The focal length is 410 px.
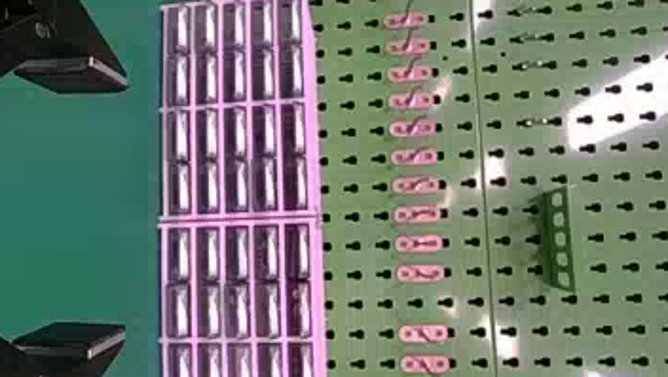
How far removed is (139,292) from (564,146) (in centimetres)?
69.9

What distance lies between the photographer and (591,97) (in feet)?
2.36

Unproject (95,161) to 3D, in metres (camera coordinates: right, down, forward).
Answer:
(-0.267, -0.030, 0.444)

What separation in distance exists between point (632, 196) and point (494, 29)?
1.189 feet

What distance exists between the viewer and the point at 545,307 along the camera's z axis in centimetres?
67.6

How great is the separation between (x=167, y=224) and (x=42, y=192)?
21.2 cm

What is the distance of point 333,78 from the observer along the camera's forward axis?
2.443 ft

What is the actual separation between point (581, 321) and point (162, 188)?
0.69 metres

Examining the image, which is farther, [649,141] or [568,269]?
[649,141]

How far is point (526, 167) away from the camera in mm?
710

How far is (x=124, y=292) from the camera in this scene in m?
0.47

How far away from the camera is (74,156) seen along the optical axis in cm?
41.1

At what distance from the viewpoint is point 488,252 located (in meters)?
0.69

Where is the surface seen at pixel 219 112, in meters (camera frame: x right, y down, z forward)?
(-0.166, -0.109, 0.587)

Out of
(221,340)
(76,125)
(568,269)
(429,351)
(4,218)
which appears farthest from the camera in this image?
(429,351)

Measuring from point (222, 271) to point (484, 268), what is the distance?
42.6cm

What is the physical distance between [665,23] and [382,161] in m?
0.52

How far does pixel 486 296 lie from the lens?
2.240 feet

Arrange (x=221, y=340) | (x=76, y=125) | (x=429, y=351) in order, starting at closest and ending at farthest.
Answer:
(x=76, y=125)
(x=221, y=340)
(x=429, y=351)

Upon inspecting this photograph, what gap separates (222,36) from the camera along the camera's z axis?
59.7 centimetres

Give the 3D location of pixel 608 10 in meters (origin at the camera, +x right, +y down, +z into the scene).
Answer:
(0.474, -0.309, 0.749)

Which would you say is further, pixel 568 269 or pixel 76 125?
pixel 568 269

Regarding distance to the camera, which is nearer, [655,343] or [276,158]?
[276,158]
